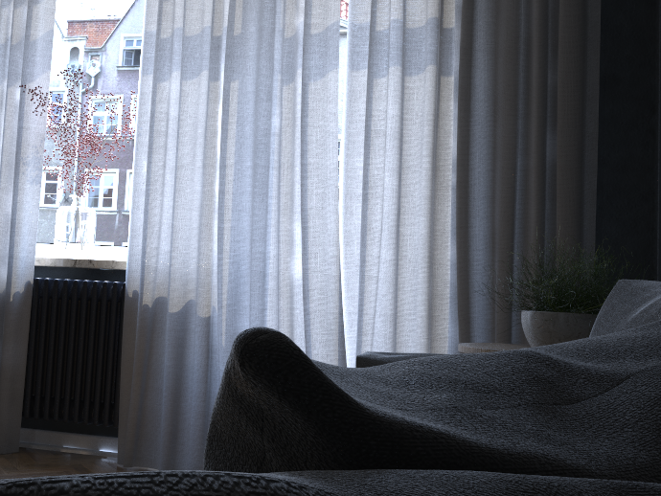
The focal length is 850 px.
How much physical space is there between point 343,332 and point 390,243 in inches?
15.1

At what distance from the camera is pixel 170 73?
3472mm

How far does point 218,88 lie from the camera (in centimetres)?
341

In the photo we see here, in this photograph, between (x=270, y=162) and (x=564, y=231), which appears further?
(x=270, y=162)

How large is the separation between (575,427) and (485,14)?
2973 millimetres

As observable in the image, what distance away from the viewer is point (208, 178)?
338 cm

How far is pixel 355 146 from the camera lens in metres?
3.31

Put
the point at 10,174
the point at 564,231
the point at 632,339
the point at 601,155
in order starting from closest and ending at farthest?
the point at 632,339, the point at 564,231, the point at 601,155, the point at 10,174

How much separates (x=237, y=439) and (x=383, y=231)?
2842 millimetres

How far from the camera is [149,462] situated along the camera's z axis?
134 inches

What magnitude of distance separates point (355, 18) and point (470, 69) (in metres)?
0.51

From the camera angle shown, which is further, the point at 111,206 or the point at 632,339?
the point at 111,206

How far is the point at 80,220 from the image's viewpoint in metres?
3.72

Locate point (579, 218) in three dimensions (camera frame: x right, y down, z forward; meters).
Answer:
(0.89, -0.11, 3.12)

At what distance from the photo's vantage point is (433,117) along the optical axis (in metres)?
3.27

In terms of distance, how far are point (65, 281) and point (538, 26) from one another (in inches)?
85.0

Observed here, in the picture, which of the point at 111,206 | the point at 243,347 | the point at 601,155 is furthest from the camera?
the point at 111,206

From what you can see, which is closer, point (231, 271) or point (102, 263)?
point (231, 271)

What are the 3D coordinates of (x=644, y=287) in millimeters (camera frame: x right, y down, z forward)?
(609, 76, 1707)

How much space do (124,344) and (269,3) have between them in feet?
4.96

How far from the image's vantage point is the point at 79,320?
3.58 meters

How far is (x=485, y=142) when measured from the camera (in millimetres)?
3227

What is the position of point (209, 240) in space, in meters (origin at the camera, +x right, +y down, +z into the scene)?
(-0.48, -0.03, 3.36)
